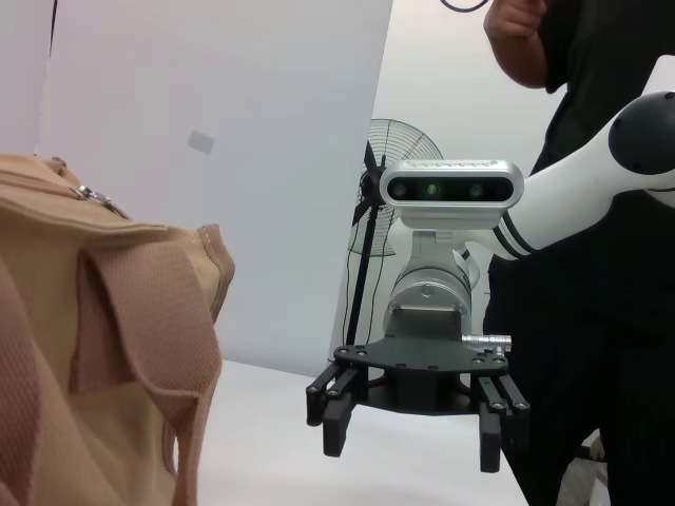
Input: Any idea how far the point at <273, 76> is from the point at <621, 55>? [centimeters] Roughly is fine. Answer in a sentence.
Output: The real-world distance between the point at <273, 76> and the point at <621, 55> is approximately 40cm.
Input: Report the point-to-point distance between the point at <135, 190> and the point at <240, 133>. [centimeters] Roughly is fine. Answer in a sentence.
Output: Measured in 3D, the distance from the point at <135, 190> to the point at <240, 133> is 15cm.
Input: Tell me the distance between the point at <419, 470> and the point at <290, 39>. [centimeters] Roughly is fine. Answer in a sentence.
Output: As the crow flies, the point at <419, 470> to the point at <290, 39> is 50cm.
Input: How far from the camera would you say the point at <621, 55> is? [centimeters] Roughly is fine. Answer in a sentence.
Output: The z-distance from the camera to the point at <621, 55> is 75cm.
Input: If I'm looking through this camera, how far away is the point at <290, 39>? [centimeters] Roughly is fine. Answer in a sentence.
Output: The point at <290, 39> sits 76cm from the camera.
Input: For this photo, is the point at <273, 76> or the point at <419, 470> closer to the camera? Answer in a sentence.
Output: In the depth comparison of the point at <273, 76> and the point at <419, 470>, the closer one is the point at <419, 470>.
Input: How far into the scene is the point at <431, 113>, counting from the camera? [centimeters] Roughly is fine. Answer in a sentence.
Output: Relative to the camera, the point at <431, 113> sits at a depth of 215cm.
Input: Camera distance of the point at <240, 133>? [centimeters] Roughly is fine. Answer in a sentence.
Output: Relative to the camera, the point at <240, 133> sits at a depth of 78cm.
